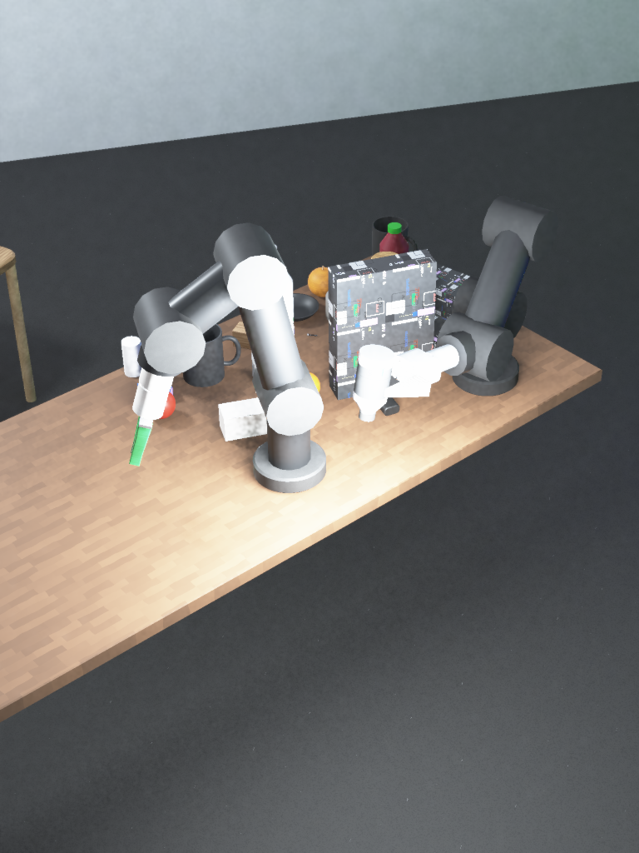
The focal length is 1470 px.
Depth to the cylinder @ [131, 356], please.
302 cm.
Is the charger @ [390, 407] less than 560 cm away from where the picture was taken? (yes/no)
Yes.
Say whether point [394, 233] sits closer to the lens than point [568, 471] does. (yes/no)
Yes.
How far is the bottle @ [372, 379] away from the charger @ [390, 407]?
34 cm.
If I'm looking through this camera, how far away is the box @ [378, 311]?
288 cm.
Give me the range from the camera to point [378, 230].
336 cm.
